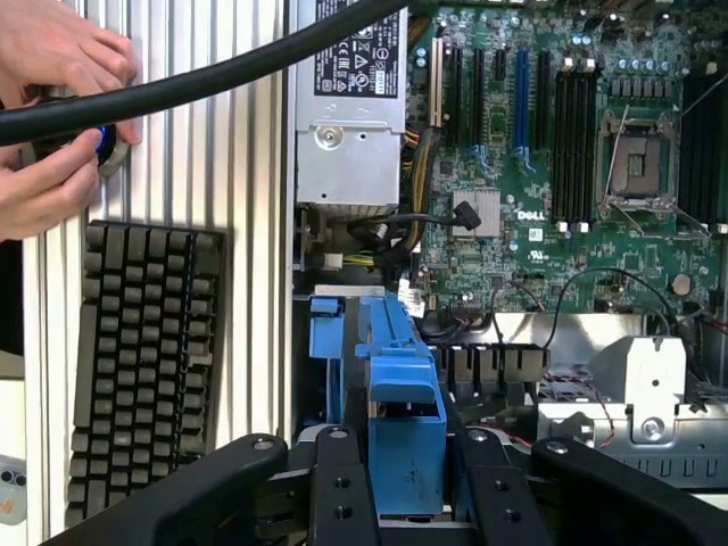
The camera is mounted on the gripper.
I need to know which of pixel 32,55 and pixel 588,113 is farther from the camera.
=> pixel 588,113
How far back from the lens is pixel 413,385? (Unit: millimetres)
=> 117
So is pixel 130,443 further from the camera than 300 millimeters, would you say?
=> yes
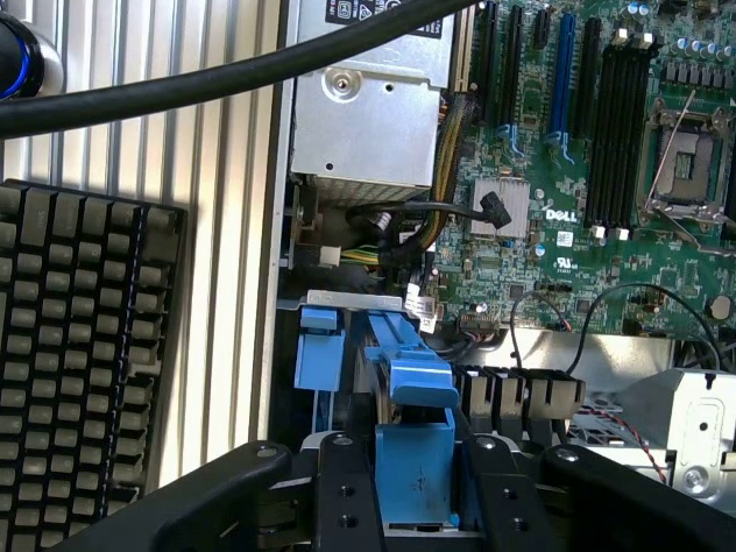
How far back from the lens is pixel 220,403? (Unit: millimetres)
=> 353
So is pixel 657,360 further from the camera than 700 millimeters, would you say?
=> no
